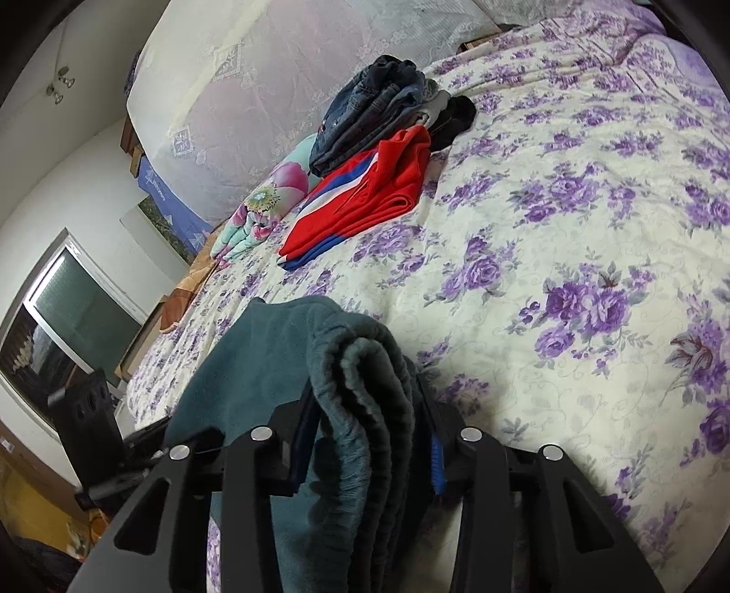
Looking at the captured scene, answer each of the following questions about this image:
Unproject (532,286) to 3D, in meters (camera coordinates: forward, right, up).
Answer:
(0.118, 0.080, 0.012)

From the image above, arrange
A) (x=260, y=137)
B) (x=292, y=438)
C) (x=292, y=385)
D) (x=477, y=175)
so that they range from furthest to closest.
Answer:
1. (x=260, y=137)
2. (x=477, y=175)
3. (x=292, y=385)
4. (x=292, y=438)

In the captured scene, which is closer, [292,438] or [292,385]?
[292,438]

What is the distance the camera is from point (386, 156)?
26.5 cm

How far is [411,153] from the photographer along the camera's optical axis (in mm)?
273

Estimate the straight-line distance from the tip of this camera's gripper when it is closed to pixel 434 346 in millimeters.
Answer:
40

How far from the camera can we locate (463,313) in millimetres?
140

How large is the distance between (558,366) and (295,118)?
3.254ft

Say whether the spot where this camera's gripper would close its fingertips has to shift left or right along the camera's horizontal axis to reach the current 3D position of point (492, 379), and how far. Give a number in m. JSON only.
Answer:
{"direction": "right", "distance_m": 0.052}

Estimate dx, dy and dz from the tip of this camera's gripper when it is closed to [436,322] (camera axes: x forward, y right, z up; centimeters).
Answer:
(2.0, 3.7, 3.0)

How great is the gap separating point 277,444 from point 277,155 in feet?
3.531

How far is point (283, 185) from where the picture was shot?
617mm

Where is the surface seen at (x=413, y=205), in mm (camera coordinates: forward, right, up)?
(261, 46, 104)

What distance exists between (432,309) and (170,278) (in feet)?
6.698

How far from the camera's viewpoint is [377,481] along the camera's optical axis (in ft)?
0.286

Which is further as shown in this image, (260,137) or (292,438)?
(260,137)

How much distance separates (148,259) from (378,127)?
6.228 ft

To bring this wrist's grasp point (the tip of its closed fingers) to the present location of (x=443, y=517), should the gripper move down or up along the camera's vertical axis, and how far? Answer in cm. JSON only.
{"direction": "down", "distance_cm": 4.0}

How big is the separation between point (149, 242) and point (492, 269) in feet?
6.989

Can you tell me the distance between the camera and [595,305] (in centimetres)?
8.8

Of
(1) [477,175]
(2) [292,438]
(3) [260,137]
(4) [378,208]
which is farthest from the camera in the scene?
(3) [260,137]

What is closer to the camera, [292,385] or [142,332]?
[292,385]

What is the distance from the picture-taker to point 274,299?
0.349 m

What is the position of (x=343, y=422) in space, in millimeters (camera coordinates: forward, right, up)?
(87, -8, -37)

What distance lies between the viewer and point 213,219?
122.8 centimetres

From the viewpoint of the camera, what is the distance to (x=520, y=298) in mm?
120

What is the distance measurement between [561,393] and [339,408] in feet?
0.265
